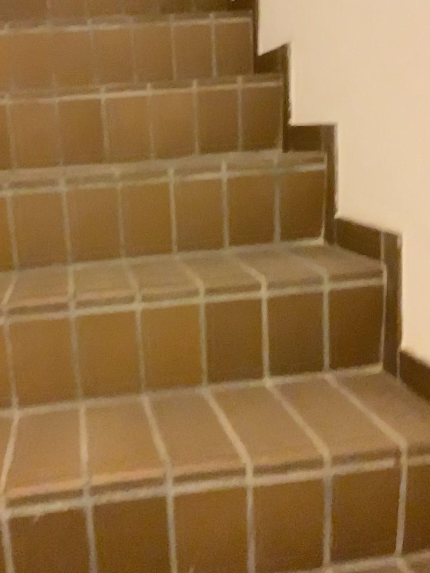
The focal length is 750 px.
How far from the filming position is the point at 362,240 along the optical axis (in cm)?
142

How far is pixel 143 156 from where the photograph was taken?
5.52 feet

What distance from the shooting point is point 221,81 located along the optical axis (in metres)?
1.79

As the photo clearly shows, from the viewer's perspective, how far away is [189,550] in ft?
3.40

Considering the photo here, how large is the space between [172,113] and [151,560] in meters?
1.02

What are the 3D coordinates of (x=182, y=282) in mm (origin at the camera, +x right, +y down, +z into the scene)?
(-55, -7, 1275)

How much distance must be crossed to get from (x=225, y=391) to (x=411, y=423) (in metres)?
0.30

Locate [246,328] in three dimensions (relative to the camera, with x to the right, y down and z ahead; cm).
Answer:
(5, 7, 129)

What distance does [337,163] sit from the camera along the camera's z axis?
153 centimetres

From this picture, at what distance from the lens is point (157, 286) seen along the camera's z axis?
49.7 inches

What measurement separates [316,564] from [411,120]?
2.19ft

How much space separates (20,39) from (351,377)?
128 cm

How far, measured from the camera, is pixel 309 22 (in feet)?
5.27

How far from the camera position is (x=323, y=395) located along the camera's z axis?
122cm

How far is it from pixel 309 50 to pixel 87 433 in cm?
98

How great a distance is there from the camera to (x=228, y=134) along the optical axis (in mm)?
1721

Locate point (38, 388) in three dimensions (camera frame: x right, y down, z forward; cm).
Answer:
(-28, 16, 121)

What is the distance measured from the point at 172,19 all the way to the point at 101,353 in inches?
44.9
